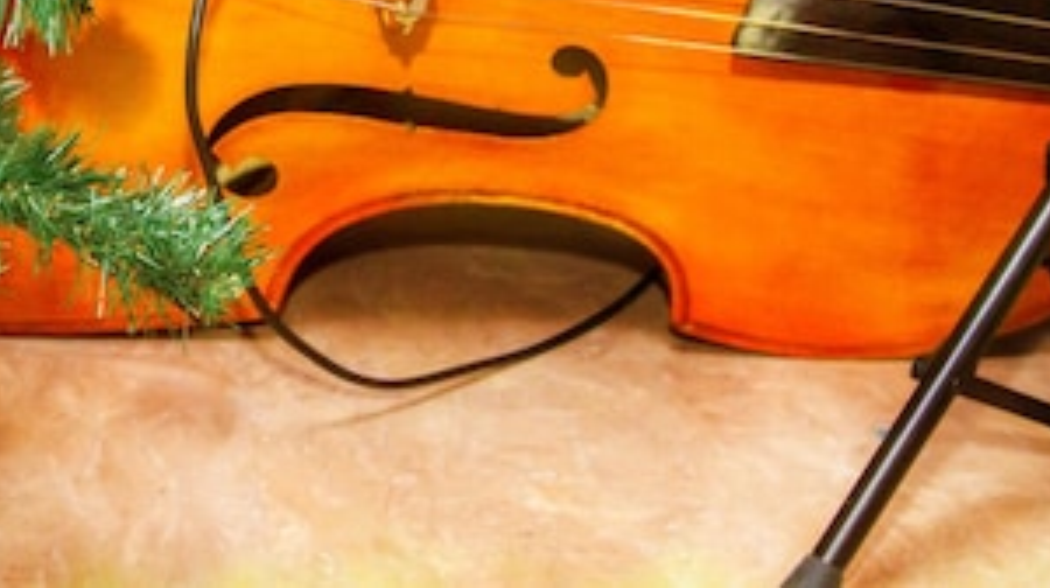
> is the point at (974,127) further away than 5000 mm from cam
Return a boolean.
False
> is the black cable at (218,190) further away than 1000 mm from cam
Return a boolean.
True
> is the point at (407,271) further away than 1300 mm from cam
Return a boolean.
True
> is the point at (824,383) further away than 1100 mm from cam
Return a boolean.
True
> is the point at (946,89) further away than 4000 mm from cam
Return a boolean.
False
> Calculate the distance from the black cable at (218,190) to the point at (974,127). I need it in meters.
Estimated: 0.466 m.
